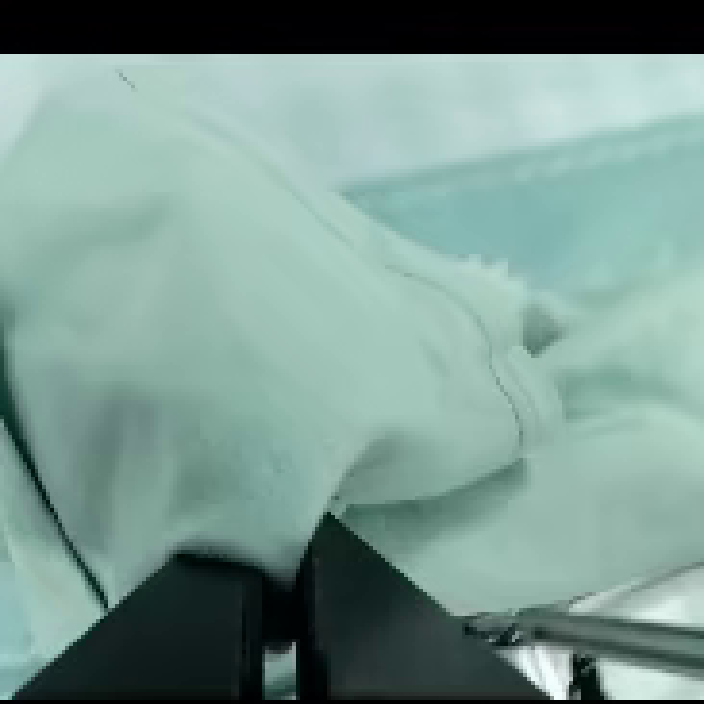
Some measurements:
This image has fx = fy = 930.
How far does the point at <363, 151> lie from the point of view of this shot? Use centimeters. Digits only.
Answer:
68.3
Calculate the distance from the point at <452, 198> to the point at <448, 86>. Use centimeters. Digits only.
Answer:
9.5
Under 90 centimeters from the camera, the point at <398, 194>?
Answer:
Yes
